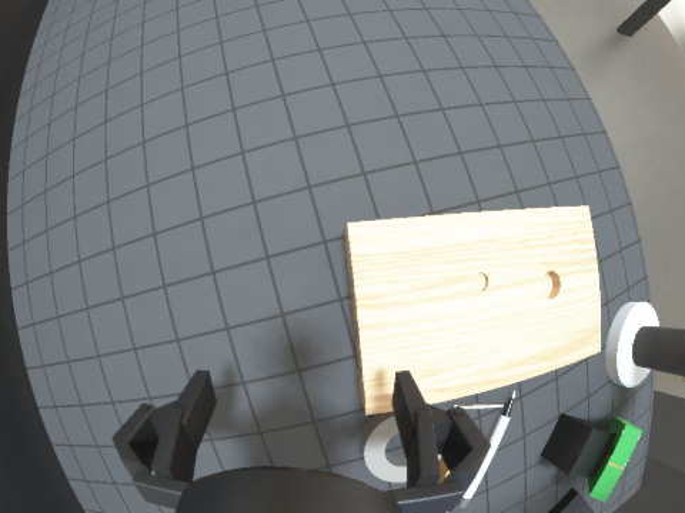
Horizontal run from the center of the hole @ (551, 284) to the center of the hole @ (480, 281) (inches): 2.6
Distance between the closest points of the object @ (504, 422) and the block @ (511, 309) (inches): 0.7
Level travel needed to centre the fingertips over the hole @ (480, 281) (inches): 5.1
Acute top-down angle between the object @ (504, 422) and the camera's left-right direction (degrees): 73
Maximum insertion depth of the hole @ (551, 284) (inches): 0.4
